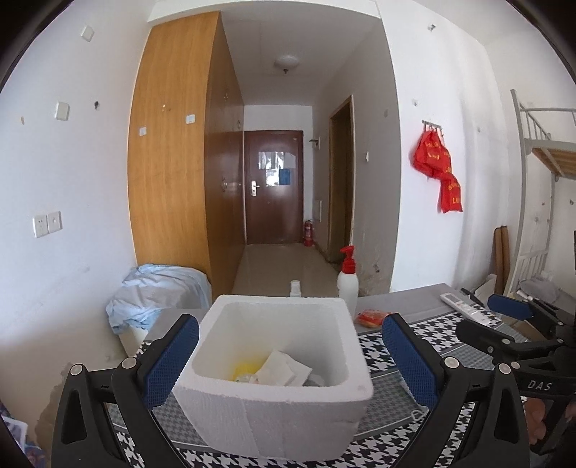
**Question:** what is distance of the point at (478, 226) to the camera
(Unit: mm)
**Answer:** 1471 mm

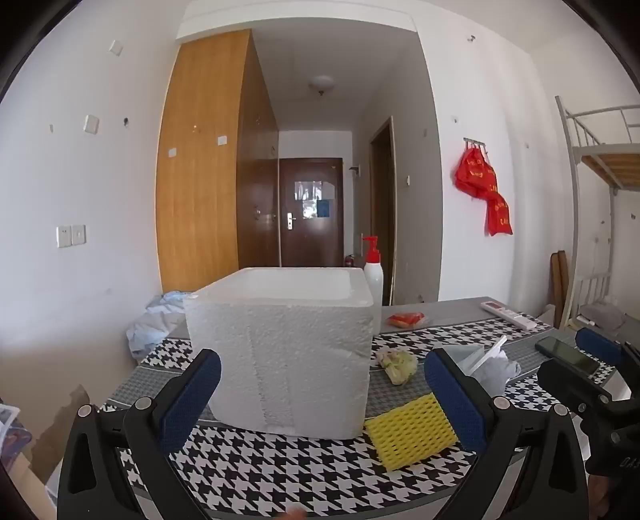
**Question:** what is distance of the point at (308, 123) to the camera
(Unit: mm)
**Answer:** 3262 mm

